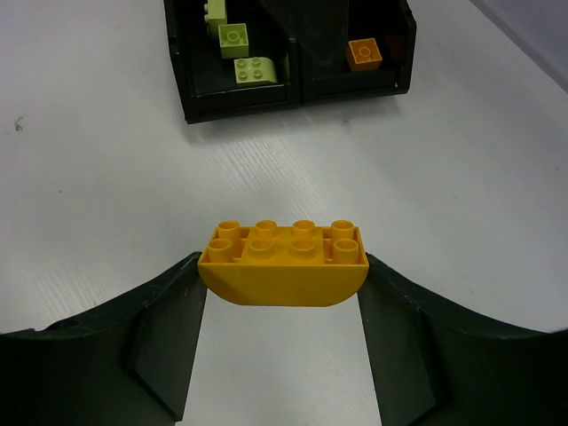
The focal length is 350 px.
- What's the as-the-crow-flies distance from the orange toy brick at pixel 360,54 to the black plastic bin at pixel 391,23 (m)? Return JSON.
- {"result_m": 0.04}
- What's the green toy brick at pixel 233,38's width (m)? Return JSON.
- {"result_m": 0.03}
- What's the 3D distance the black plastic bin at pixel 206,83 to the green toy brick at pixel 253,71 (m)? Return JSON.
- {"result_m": 0.06}
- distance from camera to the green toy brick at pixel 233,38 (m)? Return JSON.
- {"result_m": 0.39}
